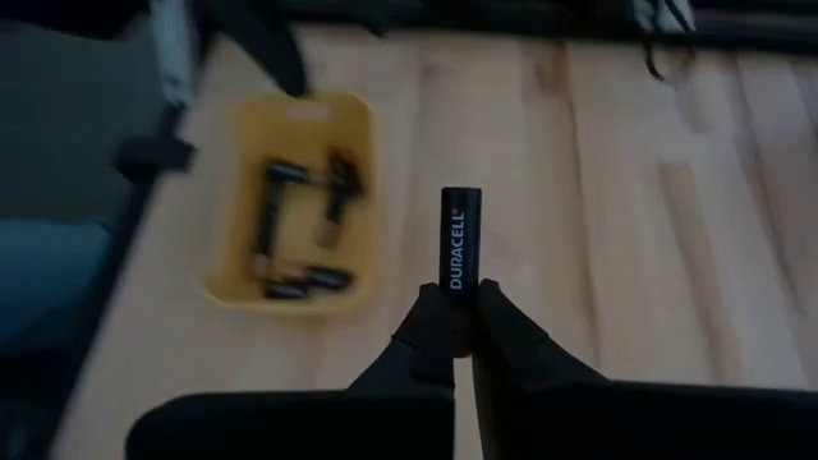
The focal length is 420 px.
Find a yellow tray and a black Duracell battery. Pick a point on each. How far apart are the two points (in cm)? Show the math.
Yellow tray: pixel (295, 206), depth ≈ 30.8 cm
Black Duracell battery: pixel (460, 243), depth ≈ 9.8 cm
Gap in the image plane ≈ 10.0 cm
Depth gap = 30.8 - 9.8 = 21.0 cm
Distance = sqrt(gap in the image plane^2 + depth gap^2) = sqrt(10.0^2 + 21.0^2) = 23.3 cm
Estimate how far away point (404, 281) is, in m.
0.29
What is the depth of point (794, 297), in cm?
28.4
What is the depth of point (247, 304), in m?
0.24
